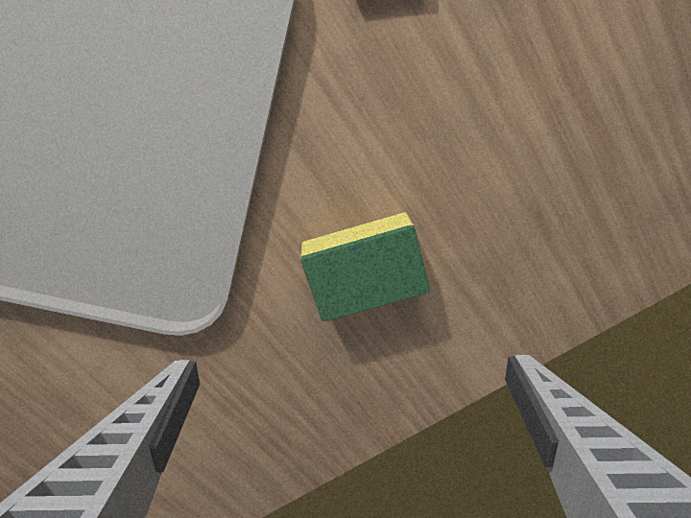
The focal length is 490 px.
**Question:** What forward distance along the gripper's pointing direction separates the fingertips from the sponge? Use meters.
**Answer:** 0.236 meters

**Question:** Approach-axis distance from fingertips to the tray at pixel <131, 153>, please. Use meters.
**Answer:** 0.264 meters

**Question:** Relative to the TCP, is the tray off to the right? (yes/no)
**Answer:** No

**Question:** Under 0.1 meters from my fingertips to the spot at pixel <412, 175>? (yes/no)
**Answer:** No

